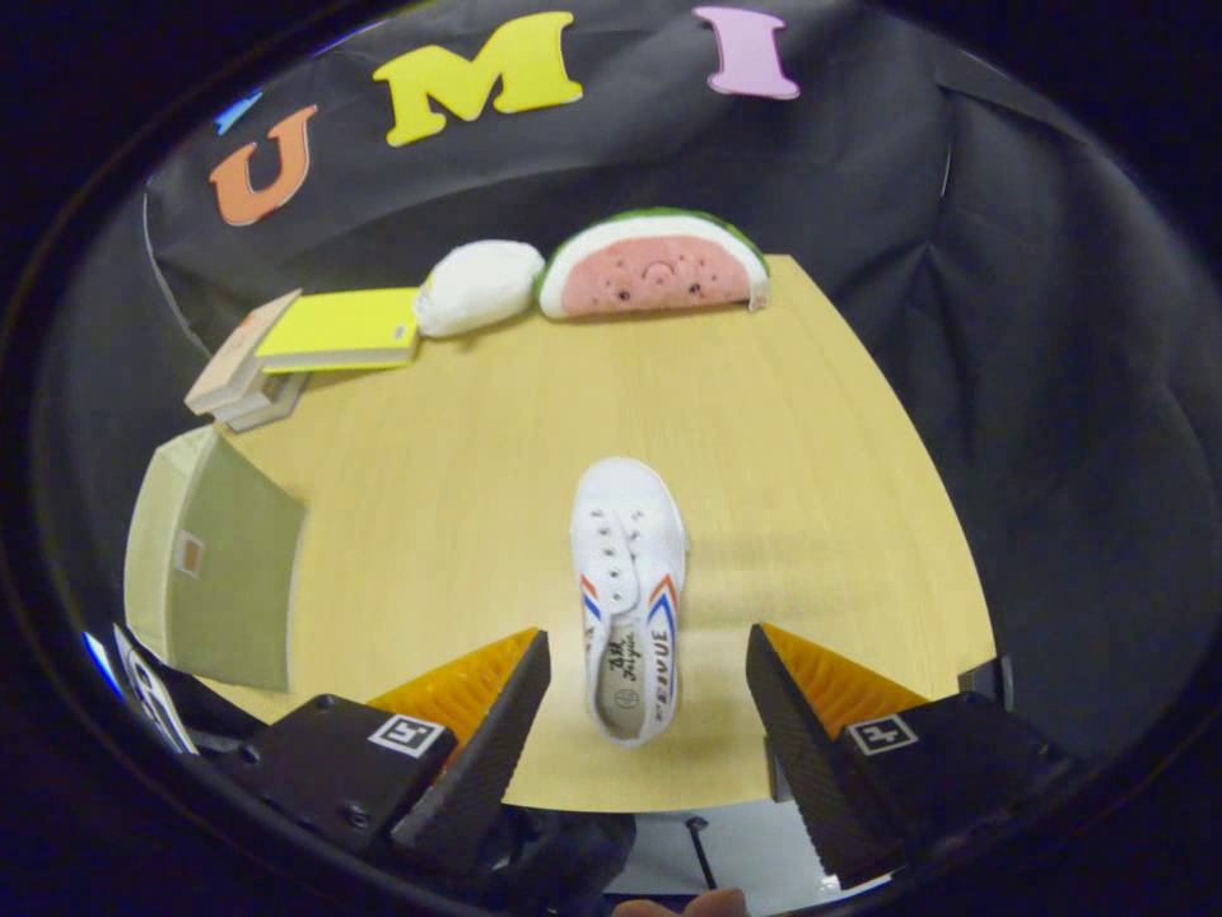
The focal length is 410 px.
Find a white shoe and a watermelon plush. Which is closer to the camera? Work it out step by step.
White shoe: at (629, 599), depth ≈ 23.2 cm
Watermelon plush: at (653, 266), depth ≈ 41.7 cm
Compare the depths: 23.2 < 41.7
Closer: white shoe
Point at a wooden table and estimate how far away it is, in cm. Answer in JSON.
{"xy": [820, 508], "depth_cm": 30.6}
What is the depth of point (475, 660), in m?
0.112
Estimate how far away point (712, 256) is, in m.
0.408
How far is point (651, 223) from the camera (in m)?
0.376
